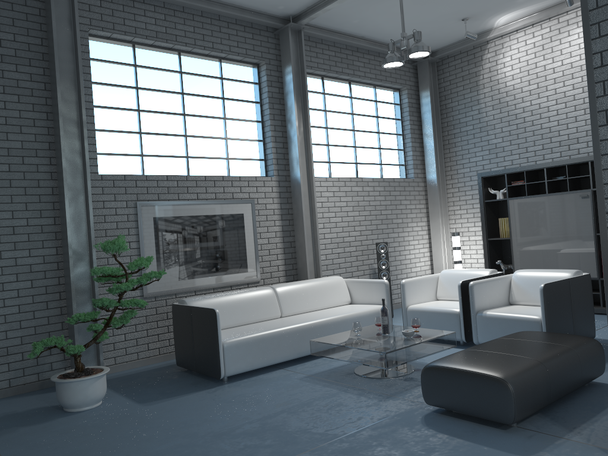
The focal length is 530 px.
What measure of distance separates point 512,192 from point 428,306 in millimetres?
2672

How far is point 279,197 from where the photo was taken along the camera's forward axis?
675cm

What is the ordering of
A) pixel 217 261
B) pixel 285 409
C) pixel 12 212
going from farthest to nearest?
pixel 217 261 > pixel 12 212 > pixel 285 409

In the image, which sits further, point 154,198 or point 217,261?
point 217,261

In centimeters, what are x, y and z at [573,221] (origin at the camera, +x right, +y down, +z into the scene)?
(334, -8, 652)

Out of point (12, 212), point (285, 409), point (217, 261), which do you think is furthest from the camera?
point (217, 261)

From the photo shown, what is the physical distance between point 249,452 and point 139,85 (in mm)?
4292

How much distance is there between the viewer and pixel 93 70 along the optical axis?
5544mm

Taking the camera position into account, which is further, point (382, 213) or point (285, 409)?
point (382, 213)

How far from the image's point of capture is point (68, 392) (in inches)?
159

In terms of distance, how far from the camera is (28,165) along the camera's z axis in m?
4.92

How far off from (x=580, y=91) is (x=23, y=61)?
21.6 feet

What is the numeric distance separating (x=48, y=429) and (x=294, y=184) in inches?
155

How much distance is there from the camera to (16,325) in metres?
4.78

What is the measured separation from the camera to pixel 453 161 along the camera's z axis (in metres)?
8.49

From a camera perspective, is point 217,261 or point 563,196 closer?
point 217,261

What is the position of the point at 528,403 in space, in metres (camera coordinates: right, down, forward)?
(1.31, 1.03, 3.08)

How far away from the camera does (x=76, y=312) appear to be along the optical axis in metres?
4.91

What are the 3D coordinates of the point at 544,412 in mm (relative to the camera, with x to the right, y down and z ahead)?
(1520, 1167, 3332)

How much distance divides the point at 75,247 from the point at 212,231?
5.22ft

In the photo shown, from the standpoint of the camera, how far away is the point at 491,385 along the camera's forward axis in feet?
10.2

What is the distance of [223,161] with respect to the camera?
6.48m

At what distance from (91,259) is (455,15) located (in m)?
5.50
